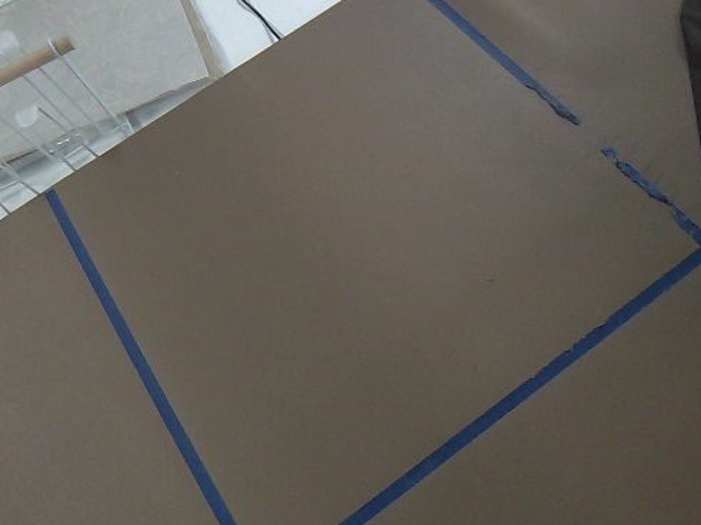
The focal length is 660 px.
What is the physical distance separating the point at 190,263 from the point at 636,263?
1.166 feet

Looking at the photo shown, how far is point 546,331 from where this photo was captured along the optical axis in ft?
1.592

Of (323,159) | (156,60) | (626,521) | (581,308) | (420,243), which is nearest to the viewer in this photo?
(626,521)

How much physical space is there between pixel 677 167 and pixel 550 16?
0.615 feet

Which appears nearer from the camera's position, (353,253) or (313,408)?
(313,408)

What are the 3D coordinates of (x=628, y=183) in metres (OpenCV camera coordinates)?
(0.221, -0.063, 0.521)

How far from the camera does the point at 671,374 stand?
0.458 metres

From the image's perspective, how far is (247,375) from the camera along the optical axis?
1.684 feet

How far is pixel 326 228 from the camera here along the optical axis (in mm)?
553

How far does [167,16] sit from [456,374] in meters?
0.591

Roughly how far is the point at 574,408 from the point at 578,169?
0.194m

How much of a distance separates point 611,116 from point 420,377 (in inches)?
10.72

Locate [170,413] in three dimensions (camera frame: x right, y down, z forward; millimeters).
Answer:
(-137, 115, 512)

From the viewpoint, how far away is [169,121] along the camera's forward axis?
0.628 m

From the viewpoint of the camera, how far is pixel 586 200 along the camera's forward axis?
0.521 metres

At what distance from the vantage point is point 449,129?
1.872 feet

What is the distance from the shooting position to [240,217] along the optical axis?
0.572 meters

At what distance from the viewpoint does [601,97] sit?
0.557 meters

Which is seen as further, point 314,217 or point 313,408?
point 314,217

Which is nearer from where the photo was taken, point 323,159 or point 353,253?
point 353,253

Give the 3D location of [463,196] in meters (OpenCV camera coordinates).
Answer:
(0.093, -0.055, 0.542)

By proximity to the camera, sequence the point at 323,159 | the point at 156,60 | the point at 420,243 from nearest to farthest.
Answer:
1. the point at 420,243
2. the point at 323,159
3. the point at 156,60

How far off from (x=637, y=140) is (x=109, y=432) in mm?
478
